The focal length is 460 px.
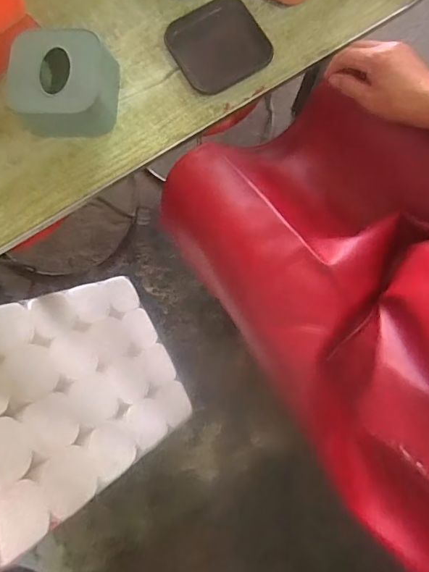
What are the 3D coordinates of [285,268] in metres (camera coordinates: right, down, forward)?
(0.073, -0.023, 0.486)

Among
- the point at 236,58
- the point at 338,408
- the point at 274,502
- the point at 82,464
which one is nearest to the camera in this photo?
the point at 338,408

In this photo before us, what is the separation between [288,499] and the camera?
1000 mm

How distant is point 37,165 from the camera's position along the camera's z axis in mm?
563

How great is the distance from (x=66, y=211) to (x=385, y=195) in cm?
38.7

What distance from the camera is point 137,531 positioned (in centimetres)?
100.8

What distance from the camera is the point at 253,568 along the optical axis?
100.1cm

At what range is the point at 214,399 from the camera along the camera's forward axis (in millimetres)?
996

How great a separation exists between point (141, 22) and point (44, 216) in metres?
0.289

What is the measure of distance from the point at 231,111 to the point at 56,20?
0.277 metres

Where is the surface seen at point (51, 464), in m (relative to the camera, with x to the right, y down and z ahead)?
(-0.217, 0.224, 0.690)

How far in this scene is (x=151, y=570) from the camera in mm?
1006

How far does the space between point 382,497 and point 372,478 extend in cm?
1.5

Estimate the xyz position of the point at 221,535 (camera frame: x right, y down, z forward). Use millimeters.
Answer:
(13, 448, 1007)

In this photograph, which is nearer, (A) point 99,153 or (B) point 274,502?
(A) point 99,153

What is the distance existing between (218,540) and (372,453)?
64.2cm

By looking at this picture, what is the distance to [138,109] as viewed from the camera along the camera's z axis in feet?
1.841

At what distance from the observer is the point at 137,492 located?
1.004 m

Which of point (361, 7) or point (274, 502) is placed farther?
point (274, 502)

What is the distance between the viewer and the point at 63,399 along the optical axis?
749 millimetres

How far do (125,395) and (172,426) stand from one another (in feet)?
0.352

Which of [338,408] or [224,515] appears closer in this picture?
[338,408]

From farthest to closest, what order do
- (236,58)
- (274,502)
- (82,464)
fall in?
1. (274,502)
2. (82,464)
3. (236,58)
